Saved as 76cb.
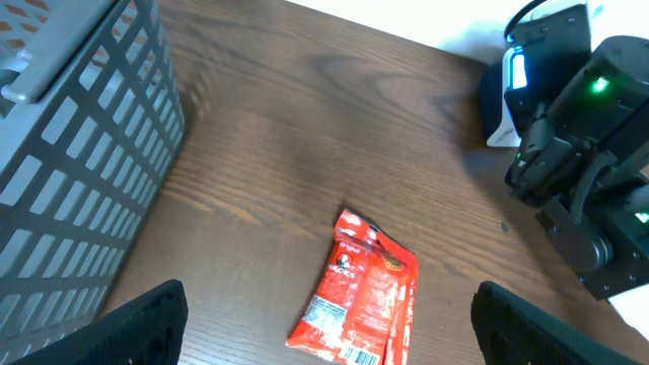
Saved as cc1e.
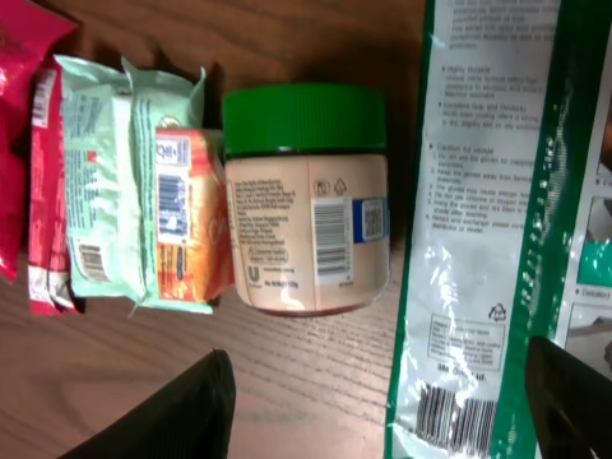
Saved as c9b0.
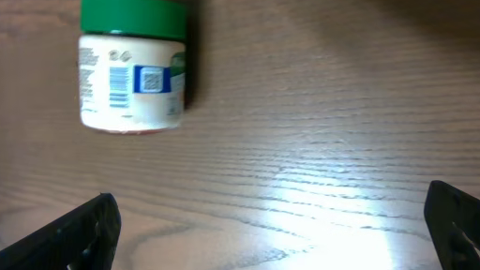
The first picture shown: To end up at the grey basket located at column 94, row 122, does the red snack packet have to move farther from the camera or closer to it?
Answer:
closer
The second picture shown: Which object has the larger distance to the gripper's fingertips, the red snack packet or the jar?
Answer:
red snack packet
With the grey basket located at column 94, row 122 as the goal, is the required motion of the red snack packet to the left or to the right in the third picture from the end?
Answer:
left
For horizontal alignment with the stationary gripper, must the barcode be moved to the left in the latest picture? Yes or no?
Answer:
No.
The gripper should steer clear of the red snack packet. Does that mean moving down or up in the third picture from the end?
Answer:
up
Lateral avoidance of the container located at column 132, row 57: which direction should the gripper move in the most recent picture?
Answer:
right
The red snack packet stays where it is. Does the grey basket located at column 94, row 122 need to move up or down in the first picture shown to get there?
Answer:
down
